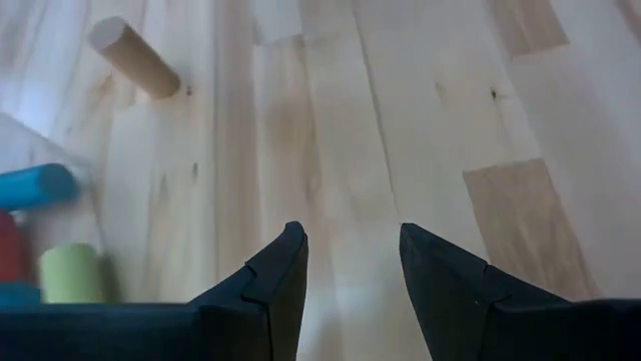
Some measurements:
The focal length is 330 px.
From the camera's view, if the gripper moved a little leftward, would the space between it and the blue block seen at 43,185 get larger or smaller? Answer: smaller
Is the blue block seen at 43,185 lost if only the right half of the frame is kept? Answer: yes
